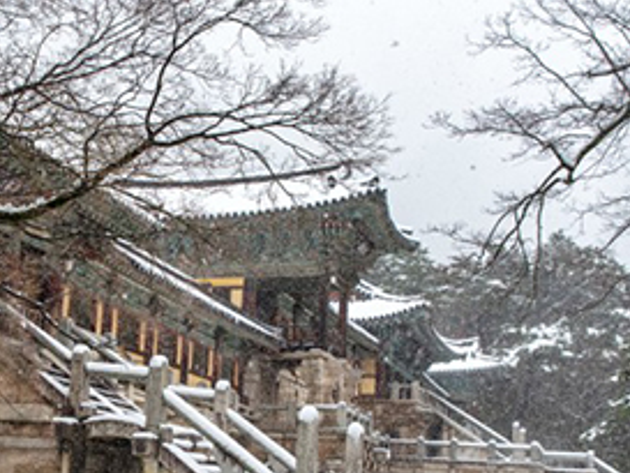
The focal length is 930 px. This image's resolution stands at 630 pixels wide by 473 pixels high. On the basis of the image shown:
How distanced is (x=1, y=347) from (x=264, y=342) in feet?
38.8

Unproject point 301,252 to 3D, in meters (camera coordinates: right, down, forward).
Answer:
(-0.46, 0.49, 27.61)

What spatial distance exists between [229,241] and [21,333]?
901 cm

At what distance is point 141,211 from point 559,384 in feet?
129

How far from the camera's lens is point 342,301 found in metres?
28.9

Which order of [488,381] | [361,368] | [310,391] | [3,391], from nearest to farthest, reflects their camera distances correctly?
[3,391] → [310,391] → [361,368] → [488,381]

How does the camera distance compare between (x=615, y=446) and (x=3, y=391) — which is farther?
(x=615, y=446)

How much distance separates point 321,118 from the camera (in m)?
7.05

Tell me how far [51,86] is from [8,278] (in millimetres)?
4787

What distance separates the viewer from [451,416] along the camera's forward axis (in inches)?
1503

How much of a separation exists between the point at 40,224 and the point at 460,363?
130 feet

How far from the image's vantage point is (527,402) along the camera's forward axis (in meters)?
44.3

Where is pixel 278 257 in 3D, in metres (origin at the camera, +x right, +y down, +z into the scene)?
(-1.14, 0.63, 27.96)

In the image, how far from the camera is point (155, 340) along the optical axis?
24.3m

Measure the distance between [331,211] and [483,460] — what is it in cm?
1064

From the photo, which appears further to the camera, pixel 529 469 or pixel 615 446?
pixel 615 446

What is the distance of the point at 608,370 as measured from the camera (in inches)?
1780

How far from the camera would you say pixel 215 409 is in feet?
53.3

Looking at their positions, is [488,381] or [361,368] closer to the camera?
[361,368]

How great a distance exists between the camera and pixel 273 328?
27612 mm

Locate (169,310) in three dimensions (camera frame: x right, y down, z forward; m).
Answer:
(-3.77, 1.90, 23.92)

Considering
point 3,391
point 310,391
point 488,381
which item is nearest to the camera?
point 3,391

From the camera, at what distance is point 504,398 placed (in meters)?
45.0
